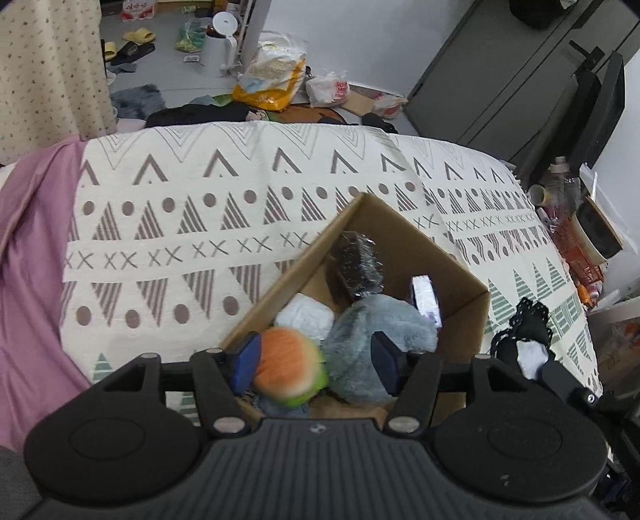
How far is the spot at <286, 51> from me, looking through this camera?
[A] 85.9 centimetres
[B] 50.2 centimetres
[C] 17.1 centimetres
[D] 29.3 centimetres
A
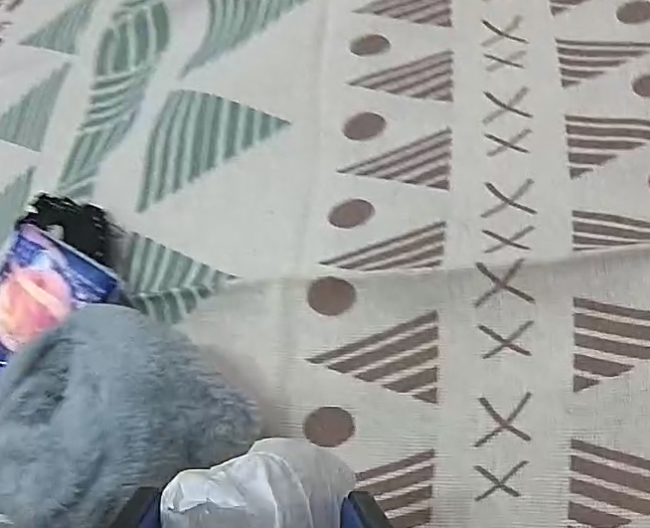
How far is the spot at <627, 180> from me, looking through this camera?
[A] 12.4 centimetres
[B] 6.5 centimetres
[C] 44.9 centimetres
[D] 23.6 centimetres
D
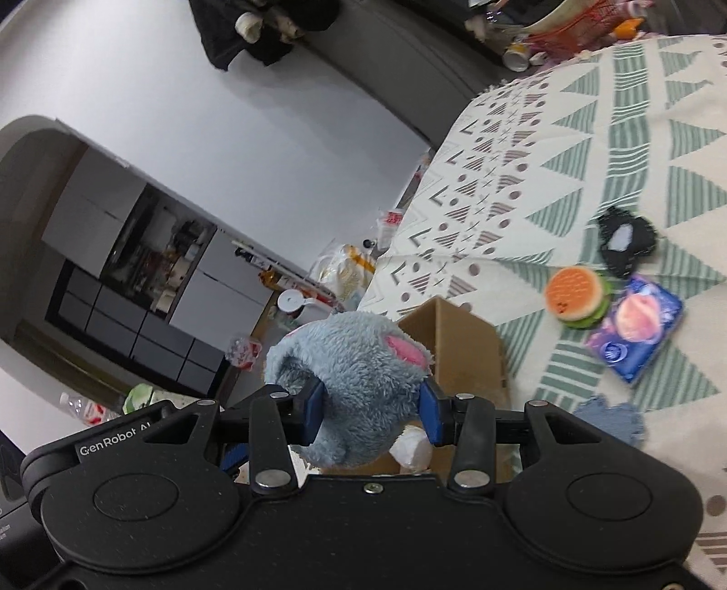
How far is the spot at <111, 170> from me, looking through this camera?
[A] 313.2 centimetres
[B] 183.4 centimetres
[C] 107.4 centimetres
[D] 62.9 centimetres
B
